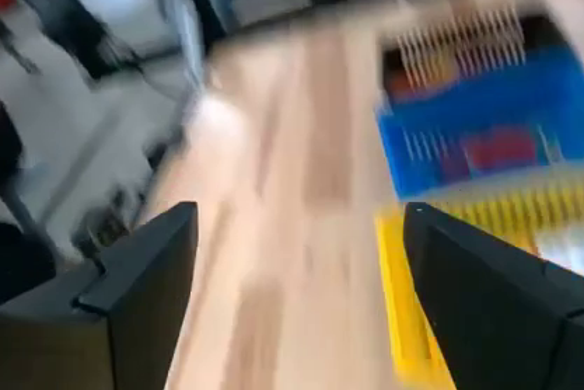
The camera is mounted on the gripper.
Sliding the blue basket seen at 530,117 straight sideways out of the frame, which way is the shorter trip, left or right? Answer in JSON. Answer: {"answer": "right"}
To move the blue basket seen at 530,117 off the picture by the shortest route, should it be slid right or left? Answer in JSON. Answer: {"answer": "right"}
